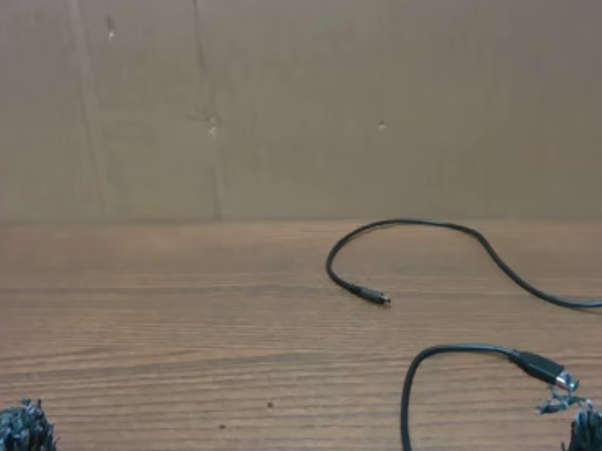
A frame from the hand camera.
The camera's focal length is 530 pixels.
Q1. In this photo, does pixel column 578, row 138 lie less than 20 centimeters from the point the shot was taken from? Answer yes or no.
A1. no

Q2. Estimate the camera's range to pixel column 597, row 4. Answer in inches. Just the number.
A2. 20.4

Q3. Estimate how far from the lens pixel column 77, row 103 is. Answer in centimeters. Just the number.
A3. 62.2

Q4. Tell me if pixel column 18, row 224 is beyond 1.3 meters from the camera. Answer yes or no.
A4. no

